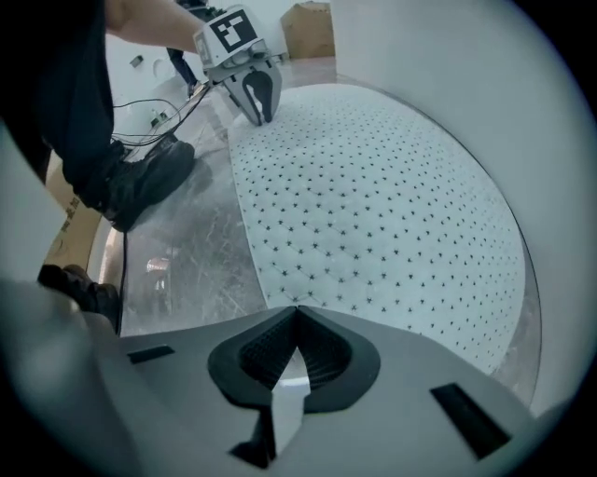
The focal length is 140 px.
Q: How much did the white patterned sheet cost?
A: I can't tell its price from the photo.
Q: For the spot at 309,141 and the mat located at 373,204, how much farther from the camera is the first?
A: 4.8 cm
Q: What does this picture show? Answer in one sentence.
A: A wide-angle view over a gripper shows a white sheet with small dark marks on a shiny floor, with a second gripper at its far edge and a person standing to the left.
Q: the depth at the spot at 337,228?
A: 12.2 cm
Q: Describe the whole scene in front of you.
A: A white sheet covered in small dark marks is spread over a shiny, scuffed floor beside a pale wall. A gripper with a black-and-white square marker is at the far edge of the sheet, with a bare arm next to it. On the left are someone's dark trousers and black shoes, along with some cables and cardboard.
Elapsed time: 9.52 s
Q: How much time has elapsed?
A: 9.52 s
